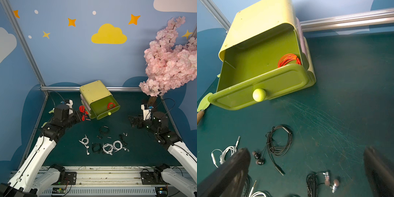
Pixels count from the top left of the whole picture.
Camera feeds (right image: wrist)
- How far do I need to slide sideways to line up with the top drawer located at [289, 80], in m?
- left 0.028 metres
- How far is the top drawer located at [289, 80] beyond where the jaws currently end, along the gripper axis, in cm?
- 15.1 centimetres
